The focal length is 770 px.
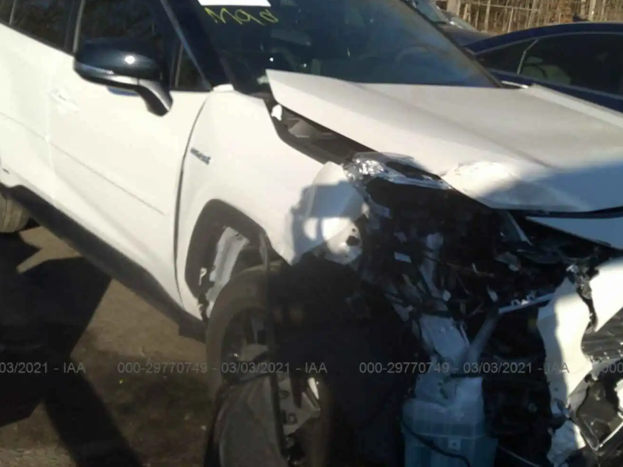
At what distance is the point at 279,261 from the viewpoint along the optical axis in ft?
7.73

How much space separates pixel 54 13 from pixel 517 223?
2.88 m

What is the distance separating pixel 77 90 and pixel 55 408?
1.38m

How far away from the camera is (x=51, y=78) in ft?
12.3

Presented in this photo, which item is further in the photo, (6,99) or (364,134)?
(6,99)

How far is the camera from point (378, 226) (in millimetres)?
2097

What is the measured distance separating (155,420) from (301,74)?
1.47m

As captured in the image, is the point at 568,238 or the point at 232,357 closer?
the point at 568,238

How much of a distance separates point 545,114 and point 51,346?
2.41m

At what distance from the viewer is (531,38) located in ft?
18.4

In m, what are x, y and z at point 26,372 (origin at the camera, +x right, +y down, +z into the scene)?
(-1.21, 0.59, 3.40)

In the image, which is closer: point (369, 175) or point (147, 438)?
point (369, 175)

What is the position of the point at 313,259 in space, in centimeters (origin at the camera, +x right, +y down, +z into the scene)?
(1, 7, 222)

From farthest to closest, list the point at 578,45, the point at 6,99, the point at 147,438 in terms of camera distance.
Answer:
the point at 578,45 > the point at 6,99 > the point at 147,438

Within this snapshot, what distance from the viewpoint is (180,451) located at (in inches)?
116

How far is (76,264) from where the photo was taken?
455 centimetres

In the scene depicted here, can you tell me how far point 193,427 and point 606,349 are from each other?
5.54 ft

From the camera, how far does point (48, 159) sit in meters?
3.84

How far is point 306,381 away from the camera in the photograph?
7.03 ft

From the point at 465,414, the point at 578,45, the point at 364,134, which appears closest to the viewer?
the point at 465,414

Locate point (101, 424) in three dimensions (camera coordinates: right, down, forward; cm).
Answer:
(-81, 74, 309)

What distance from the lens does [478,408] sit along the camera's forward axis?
1.92 m

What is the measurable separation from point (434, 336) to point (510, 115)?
120cm
